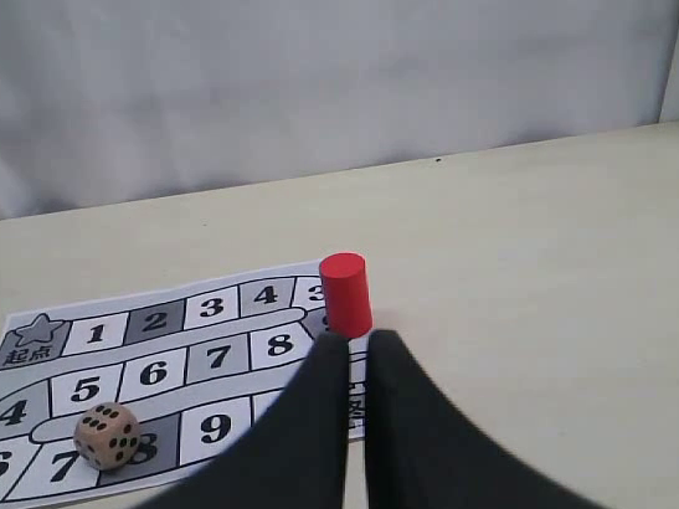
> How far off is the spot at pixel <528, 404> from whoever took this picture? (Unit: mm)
377
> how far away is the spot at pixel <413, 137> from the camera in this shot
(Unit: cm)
72.0
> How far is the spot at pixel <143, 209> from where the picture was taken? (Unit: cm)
70.5
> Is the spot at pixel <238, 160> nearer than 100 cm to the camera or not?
yes
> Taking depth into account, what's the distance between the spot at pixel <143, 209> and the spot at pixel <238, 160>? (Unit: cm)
12.3
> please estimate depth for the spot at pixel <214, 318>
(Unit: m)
0.495
